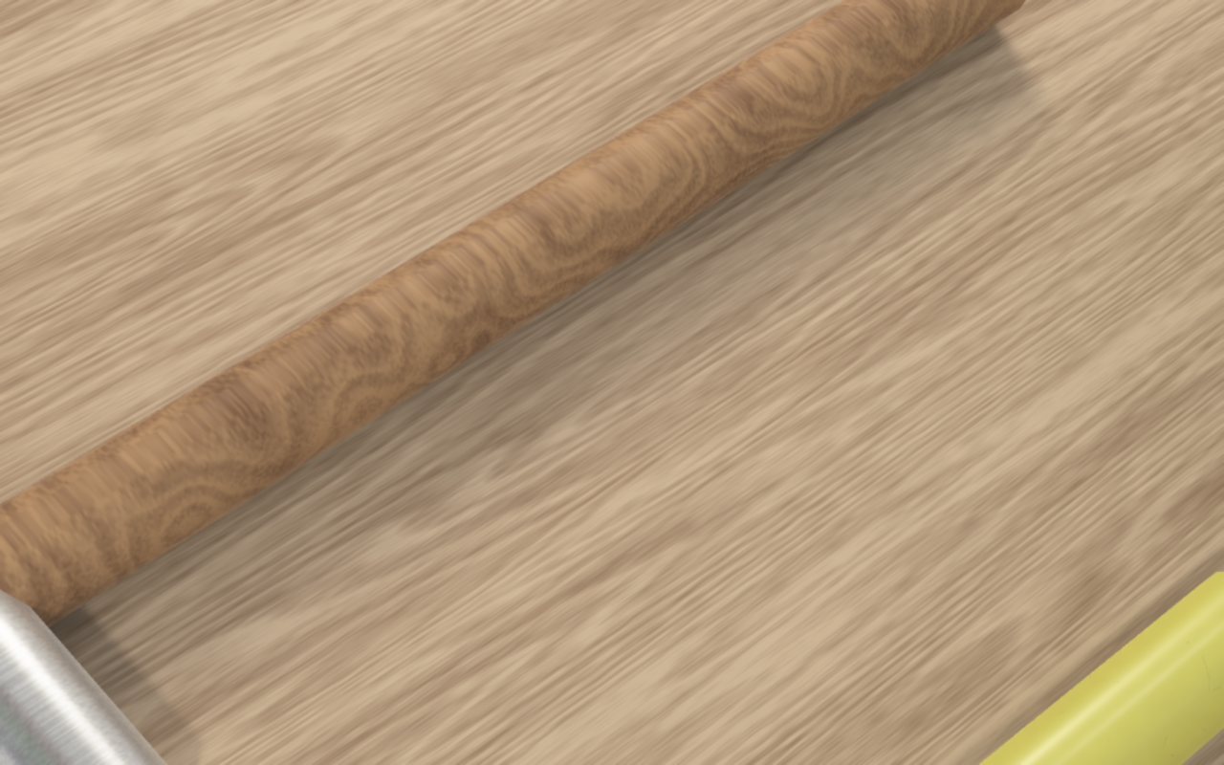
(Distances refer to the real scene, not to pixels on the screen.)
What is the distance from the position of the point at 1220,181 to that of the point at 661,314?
15.3cm

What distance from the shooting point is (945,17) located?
56.2cm

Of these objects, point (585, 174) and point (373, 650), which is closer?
point (373, 650)

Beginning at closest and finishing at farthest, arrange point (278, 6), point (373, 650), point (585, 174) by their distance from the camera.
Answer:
point (373, 650) → point (585, 174) → point (278, 6)

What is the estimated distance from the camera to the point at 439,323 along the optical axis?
1.575ft

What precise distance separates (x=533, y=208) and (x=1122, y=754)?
0.169 metres

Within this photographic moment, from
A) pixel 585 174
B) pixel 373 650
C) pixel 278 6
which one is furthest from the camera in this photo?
pixel 278 6

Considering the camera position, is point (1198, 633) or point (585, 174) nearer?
point (1198, 633)

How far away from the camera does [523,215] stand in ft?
1.633

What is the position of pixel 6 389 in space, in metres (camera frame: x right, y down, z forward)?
(-0.127, 0.002, 0.482)

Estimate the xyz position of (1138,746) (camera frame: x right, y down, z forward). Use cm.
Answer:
(10.1, 7.0, 44.1)

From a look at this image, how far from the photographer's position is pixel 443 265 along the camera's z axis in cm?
48.6

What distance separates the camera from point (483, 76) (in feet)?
1.826

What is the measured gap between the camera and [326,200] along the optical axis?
0.526 m

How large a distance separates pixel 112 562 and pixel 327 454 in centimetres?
5.9

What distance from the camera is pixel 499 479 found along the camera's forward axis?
486 millimetres

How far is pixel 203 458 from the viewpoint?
45.0 cm

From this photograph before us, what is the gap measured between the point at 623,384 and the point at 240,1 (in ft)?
0.466

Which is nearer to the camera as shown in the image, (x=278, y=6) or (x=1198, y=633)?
(x=1198, y=633)

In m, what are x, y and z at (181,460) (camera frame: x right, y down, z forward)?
(-0.084, 0.015, 0.448)

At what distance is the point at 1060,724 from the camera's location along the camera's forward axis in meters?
0.442

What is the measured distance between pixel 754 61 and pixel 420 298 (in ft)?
0.363

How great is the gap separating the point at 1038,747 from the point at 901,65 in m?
0.188
